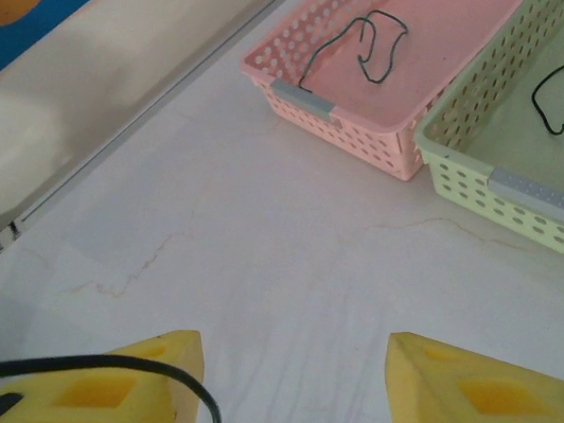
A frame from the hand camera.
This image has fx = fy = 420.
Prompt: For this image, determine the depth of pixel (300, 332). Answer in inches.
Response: Roughly 13.5 inches

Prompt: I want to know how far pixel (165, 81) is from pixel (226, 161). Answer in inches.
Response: Roughly 11.1 inches

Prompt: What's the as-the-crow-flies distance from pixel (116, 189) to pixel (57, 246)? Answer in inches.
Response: Roughly 3.8 inches

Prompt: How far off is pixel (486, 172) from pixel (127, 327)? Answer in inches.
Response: Roughly 13.6 inches

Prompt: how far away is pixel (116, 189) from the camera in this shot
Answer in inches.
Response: Roughly 20.7 inches

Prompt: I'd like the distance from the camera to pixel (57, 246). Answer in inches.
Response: Roughly 20.0 inches

